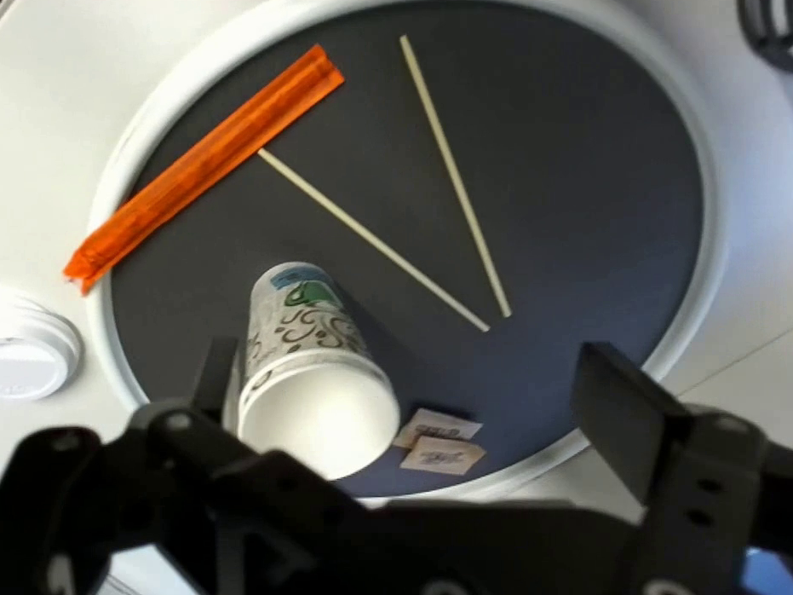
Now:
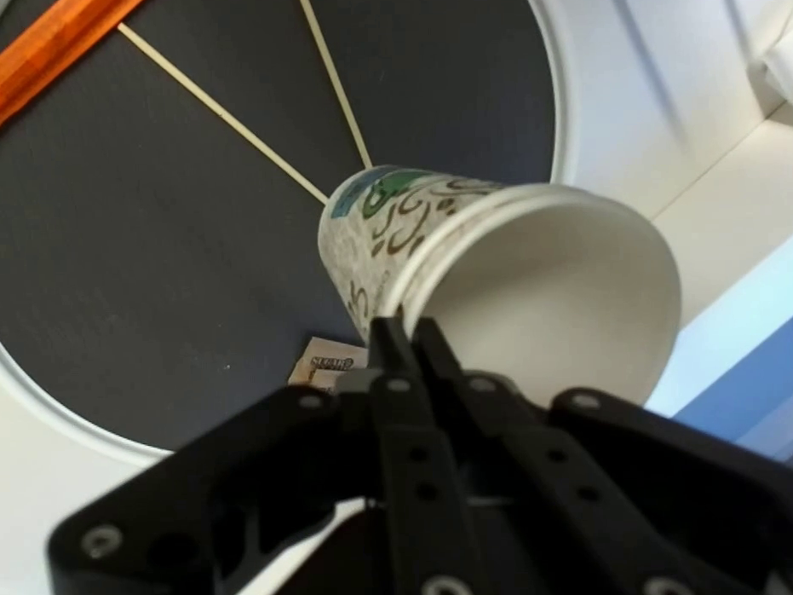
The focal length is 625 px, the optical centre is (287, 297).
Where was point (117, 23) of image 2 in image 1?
[258, 149]
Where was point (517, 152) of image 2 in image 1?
[656, 255]
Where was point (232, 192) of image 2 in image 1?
[353, 284]
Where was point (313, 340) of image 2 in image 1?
[420, 410]
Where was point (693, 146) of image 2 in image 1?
out of view
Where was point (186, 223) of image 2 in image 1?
hidden
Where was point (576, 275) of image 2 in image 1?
hidden
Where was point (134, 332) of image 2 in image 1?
hidden
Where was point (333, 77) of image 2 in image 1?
[460, 190]
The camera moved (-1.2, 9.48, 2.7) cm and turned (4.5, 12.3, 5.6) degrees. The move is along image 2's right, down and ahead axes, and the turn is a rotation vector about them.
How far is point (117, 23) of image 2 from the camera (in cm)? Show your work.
In image 1: (258, 149)
Lens distortion: small
Without the rotation = (258, 149) rotated by (-4.5, -12.3, -5.6) degrees = (109, 206)
Parallax in y = 206 − 23 = 183 px
Pixels from centre = 206 − 297 = -91 px
Depth = (focal length × move down − pixels from centre × move ahead) ÷ parallax = (625 × 9.48 − (-91) × 2.7) ÷ 183 = (5925 − (-245.7)) ÷ 183 = 6170.7 ÷ 183 = 33.7 cm
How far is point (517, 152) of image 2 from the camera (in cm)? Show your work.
In image 1: (656, 255)
Lens distortion: small
Without the rotation = (656, 255) rotated by (-4.5, -12.3, -5.6) degrees = (489, 280)
Parallax in y = 280 − 152 = 128 px
Pixels from centre = 280 − 297 = -17 px
Depth = (focal length × move down − pixels from centre × move ahead) ÷ parallax = (625 × 9.48 − (-17) × 2.7) ÷ 128 = (5925 − (-45.9)) ÷ 128 = 5970.9 ÷ 128 = 46.6 cm
